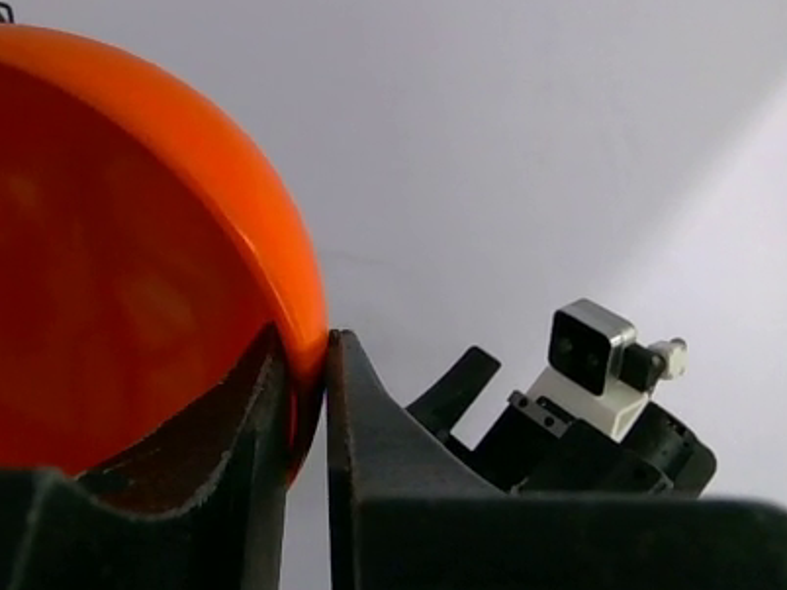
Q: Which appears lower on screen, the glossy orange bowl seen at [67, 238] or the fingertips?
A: The fingertips.
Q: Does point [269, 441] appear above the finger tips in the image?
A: No.
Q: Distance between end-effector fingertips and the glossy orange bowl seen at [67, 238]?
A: About 0.08 m.
